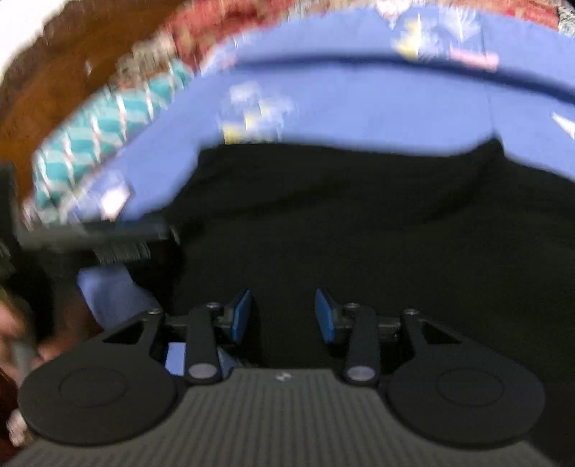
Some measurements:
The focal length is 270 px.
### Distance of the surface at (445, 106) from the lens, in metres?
I'd say 0.271 m.

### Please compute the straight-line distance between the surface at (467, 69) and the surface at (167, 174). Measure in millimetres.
Approximately 508 mm.

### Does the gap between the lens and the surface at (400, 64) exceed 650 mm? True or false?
false

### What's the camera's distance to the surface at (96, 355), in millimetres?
Roughly 52 mm from the viewpoint.

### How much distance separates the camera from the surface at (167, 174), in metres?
Approximately 0.378 m.

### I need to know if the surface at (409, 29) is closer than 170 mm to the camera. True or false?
false

